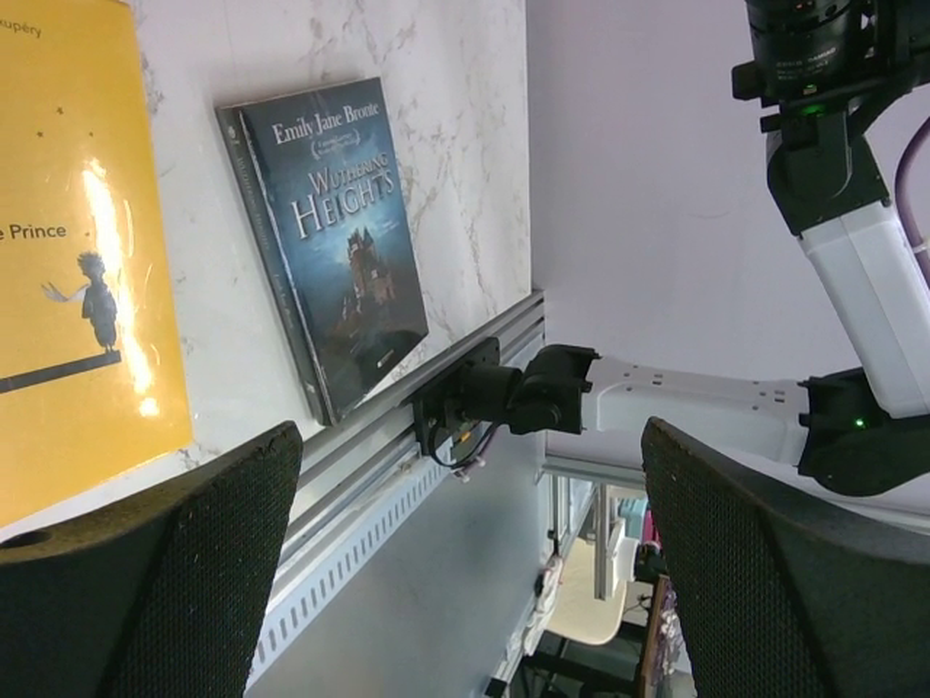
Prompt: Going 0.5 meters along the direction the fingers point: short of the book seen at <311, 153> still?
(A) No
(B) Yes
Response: (A)

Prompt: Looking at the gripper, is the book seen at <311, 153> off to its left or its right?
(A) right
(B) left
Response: (B)

